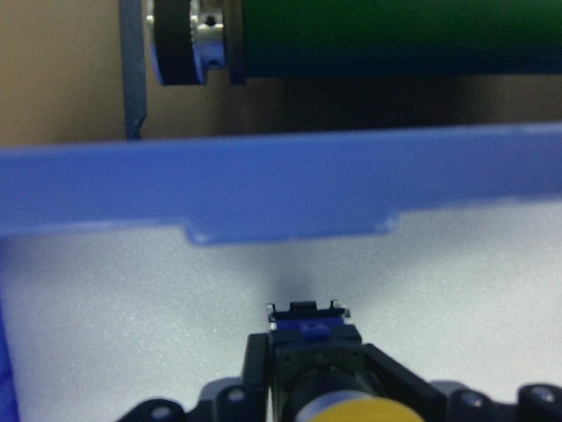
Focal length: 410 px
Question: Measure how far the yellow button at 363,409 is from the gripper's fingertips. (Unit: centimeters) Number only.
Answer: 6.4

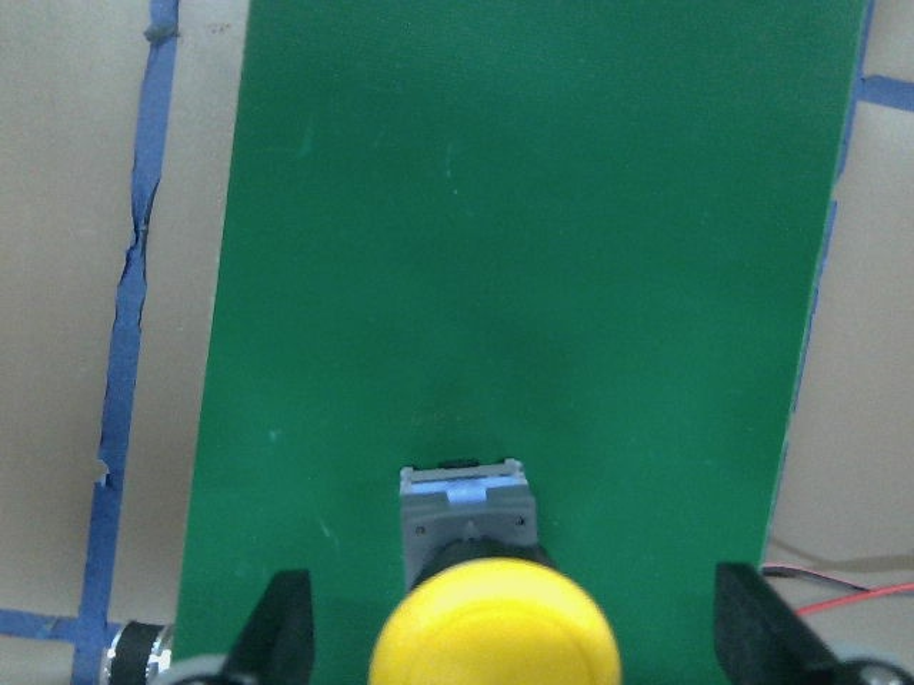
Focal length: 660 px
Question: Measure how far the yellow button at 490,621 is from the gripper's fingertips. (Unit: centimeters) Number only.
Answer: 6.7

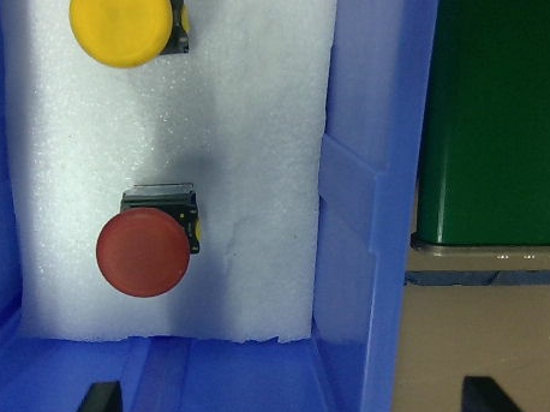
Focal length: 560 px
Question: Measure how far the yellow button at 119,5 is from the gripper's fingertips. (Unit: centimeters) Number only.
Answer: 14.8

